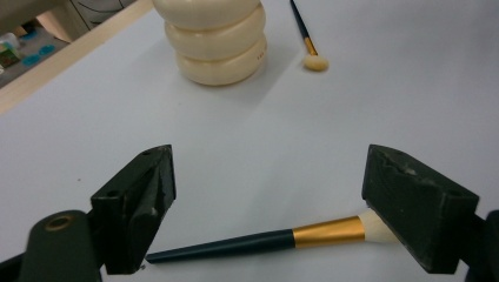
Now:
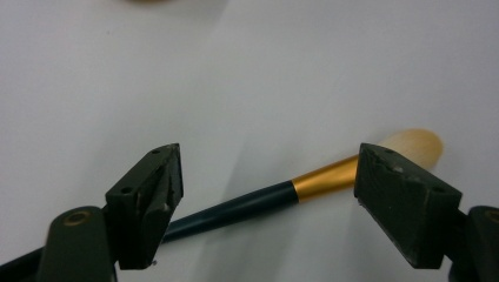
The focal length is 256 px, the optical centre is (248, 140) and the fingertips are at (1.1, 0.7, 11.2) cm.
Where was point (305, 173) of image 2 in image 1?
[304, 226]
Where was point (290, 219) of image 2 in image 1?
[285, 260]
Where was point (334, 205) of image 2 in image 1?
[324, 256]
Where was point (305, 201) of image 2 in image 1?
[301, 248]
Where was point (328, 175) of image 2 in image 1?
[321, 230]
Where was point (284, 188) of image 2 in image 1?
[284, 234]
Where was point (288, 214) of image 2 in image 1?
[284, 256]
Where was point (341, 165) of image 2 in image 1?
[333, 223]
